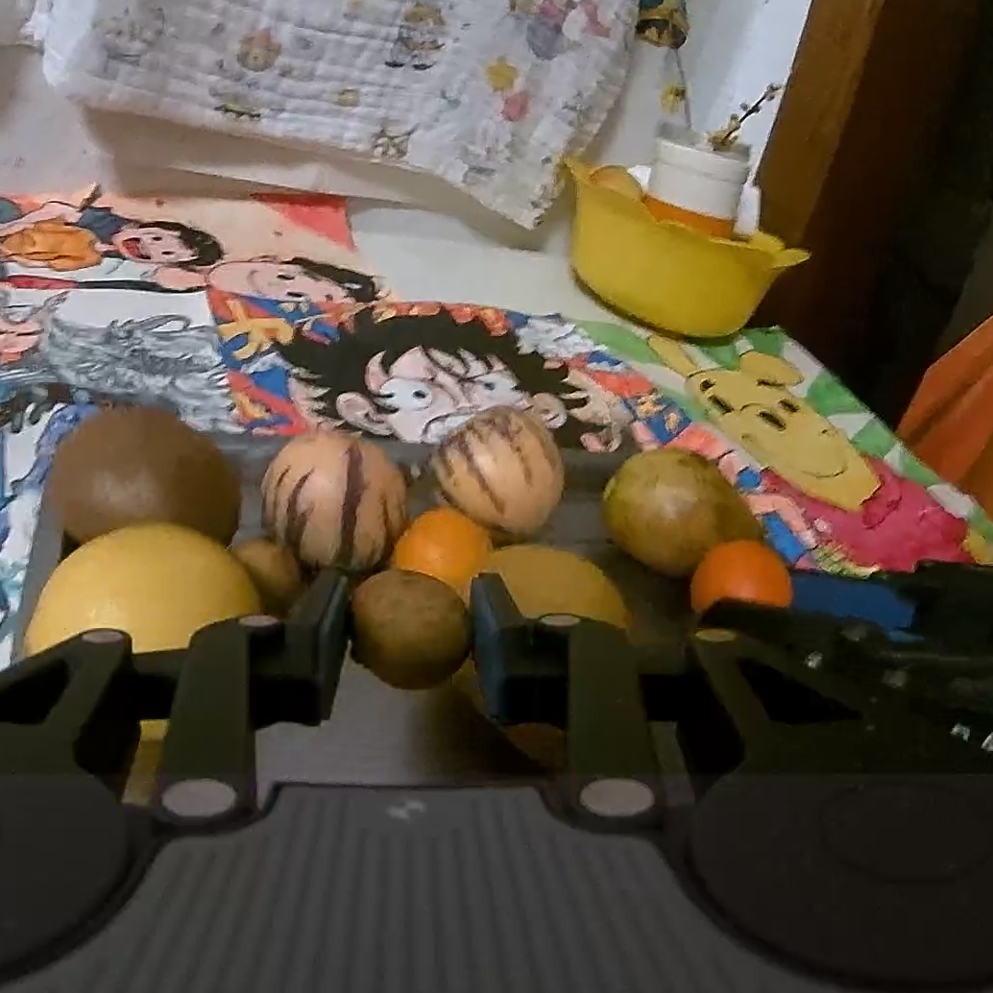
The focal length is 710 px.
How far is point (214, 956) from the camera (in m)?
0.039
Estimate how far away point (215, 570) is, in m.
0.174
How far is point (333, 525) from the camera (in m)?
0.235
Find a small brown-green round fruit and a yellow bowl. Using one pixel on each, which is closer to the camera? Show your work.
Small brown-green round fruit: at (409, 617), depth ≈ 12.9 cm
Yellow bowl: at (666, 274), depth ≈ 52.3 cm
Depths: 12.9 < 52.3
Closer: small brown-green round fruit
